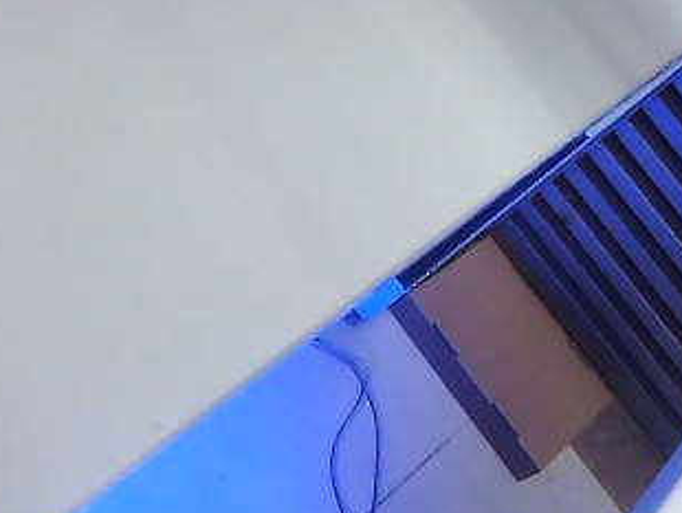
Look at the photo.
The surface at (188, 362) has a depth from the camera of 28.5 cm.
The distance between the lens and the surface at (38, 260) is 27.8 cm.
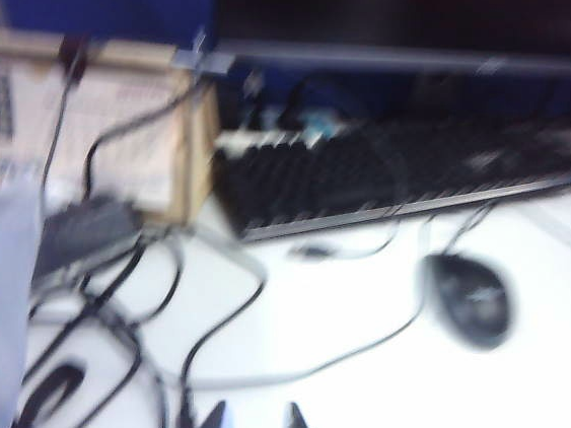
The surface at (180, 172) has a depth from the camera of 40.0 cm.
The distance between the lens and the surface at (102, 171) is 38.7 cm.
